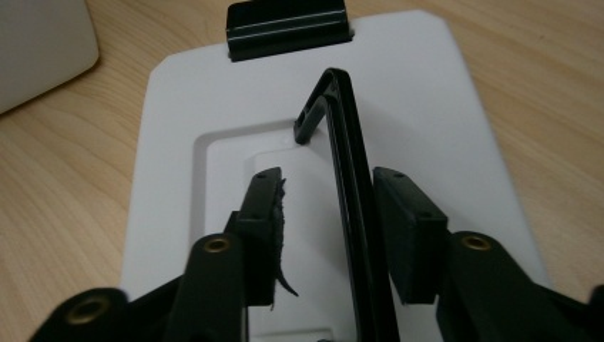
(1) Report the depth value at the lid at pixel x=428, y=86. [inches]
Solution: 6.1 inches
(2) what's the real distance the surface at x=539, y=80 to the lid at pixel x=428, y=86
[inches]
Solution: 2.8 inches
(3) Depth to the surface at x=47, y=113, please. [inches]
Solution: 8.5 inches
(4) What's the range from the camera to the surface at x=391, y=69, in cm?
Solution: 16.2 centimetres
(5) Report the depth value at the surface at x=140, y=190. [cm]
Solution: 15.8 centimetres
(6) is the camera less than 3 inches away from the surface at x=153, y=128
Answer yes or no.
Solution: no
